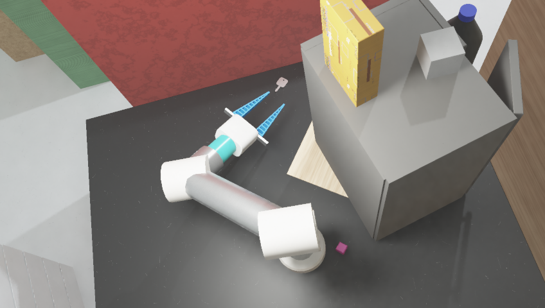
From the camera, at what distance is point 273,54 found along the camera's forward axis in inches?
64.76

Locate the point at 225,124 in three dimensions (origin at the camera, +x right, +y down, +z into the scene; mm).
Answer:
(-102, -63, 1013)

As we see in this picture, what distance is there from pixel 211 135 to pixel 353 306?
21.17 inches

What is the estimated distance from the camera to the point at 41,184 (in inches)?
83.57

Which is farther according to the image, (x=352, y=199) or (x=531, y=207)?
(x=531, y=207)

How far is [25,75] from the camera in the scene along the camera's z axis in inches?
94.04

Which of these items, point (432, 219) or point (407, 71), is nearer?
point (407, 71)

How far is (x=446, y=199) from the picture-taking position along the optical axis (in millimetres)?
996

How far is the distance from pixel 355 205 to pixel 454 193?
0.676 ft

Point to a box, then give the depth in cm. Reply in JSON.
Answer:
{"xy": [353, 47], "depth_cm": 61.8}

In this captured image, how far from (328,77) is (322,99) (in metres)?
0.07

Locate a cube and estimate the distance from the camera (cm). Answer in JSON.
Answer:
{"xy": [439, 52], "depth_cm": 70.6}

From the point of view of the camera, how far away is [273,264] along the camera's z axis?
1054 mm

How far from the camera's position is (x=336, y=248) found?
103.0 centimetres

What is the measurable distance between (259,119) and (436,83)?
0.55 m

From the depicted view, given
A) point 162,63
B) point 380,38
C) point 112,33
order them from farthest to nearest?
point 162,63, point 112,33, point 380,38

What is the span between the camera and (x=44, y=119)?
2262 mm

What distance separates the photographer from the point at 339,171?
3.382 feet

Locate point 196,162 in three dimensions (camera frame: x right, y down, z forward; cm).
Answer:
(-14.7, 1.6, 91.6)
